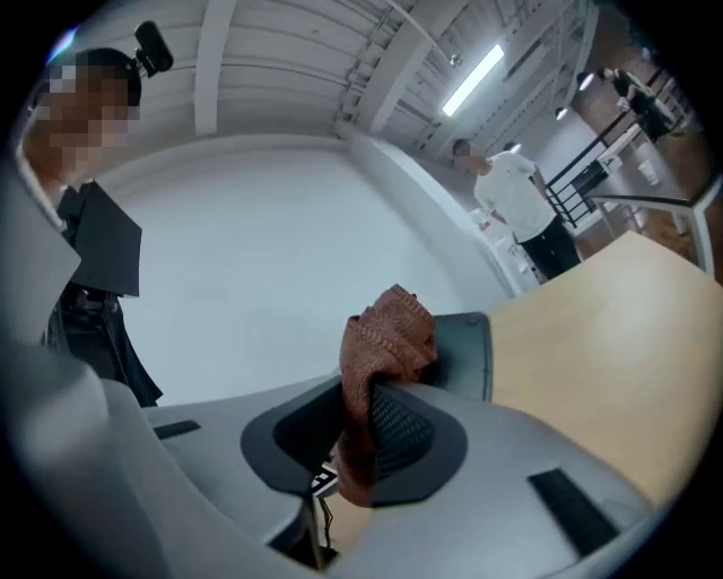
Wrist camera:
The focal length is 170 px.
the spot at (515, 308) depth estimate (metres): 0.53
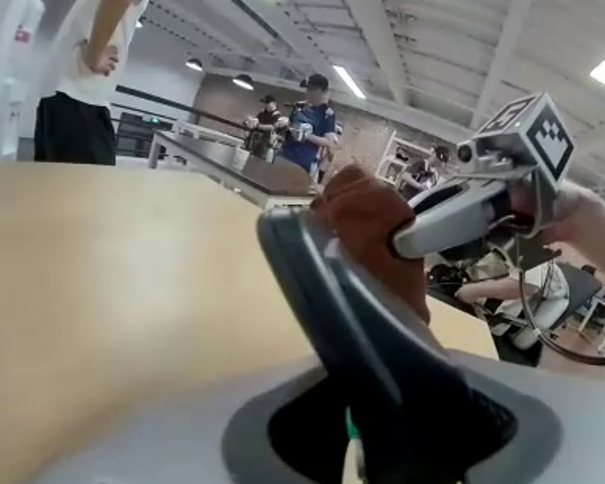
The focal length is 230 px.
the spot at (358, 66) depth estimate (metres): 3.74
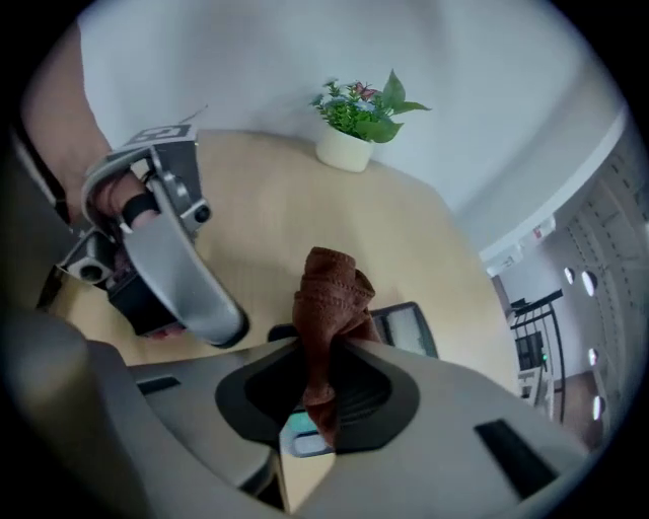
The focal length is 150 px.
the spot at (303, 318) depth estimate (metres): 0.09
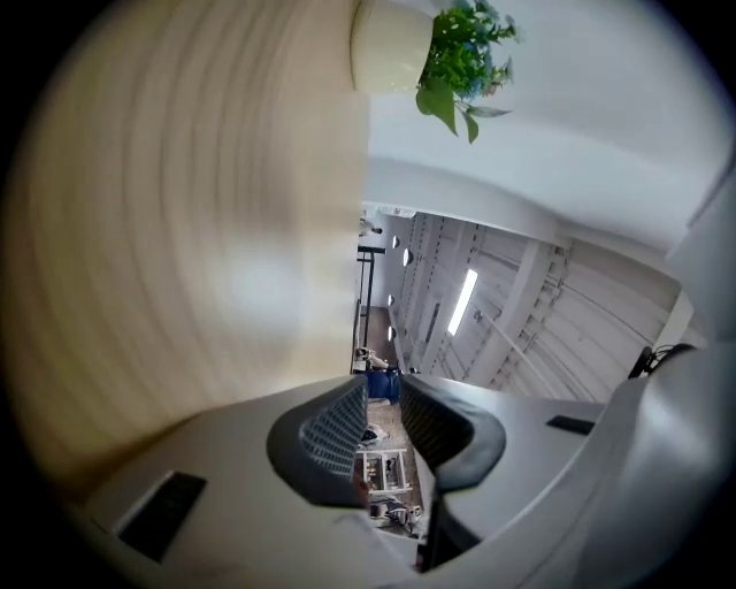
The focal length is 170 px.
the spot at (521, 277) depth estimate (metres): 1.74
